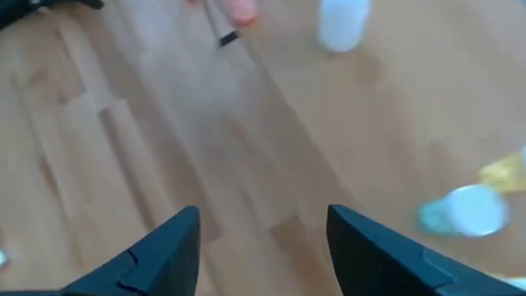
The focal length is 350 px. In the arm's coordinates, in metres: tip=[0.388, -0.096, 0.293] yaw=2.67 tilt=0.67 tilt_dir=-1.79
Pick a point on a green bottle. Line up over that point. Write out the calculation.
Green bottle: at (460, 211)
Going straight down, the gripper lands at: (296, 249)
Offset right in the image: about 0.093 m
Offset up in the image: about 0.013 m
Image right, in the arm's axes = (cos(yaw), sin(yaw)) = (cos(2.67), sin(2.67)) = (-0.891, 0.454)
Image up, in the arm's axes = (-sin(yaw), cos(yaw)) = (-0.454, -0.891)
Move = offset right * image right + offset up * image up = 0.093 * (-0.891, 0.454) + 0.013 * (-0.454, -0.891) = (-0.089, 0.031) m
Goal = tip + move = (0.388, -0.096) + (-0.089, 0.031) = (0.299, -0.065) m
Distance to move = sqrt((-0.089)^2 + 0.031^2) = 0.094 m
Lined up already (within 0.02 m)? 0.094 >= 0.02, so no
